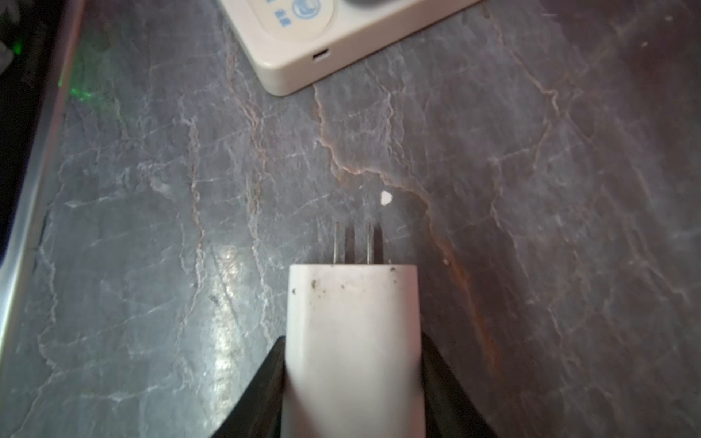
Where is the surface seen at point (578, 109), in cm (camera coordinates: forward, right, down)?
(13.2, 12.6, -5.3)

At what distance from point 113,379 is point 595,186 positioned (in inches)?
8.97

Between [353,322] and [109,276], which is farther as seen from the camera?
[109,276]

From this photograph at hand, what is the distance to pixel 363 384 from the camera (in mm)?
74

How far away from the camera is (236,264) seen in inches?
4.17

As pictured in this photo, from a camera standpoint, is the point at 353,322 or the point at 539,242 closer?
the point at 353,322

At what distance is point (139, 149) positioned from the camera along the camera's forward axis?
4.52 inches

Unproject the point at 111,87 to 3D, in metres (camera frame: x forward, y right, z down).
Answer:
(0.121, -0.116, -0.059)

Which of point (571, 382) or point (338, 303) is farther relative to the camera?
point (571, 382)

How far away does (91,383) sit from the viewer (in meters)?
0.094

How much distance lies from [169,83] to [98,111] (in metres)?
0.035

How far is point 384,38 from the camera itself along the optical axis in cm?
12.6

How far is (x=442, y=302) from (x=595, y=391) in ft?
0.230

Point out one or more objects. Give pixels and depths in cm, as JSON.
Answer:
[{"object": "blue-topped electronic scale", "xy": [303, 50], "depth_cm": 10.9}, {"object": "white charger adapter", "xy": [353, 311], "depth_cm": 7.8}]

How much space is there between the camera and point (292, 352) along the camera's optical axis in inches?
3.05

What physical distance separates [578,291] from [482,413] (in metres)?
0.067

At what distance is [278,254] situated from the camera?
0.353 feet

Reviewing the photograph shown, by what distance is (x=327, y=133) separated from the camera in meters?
0.122
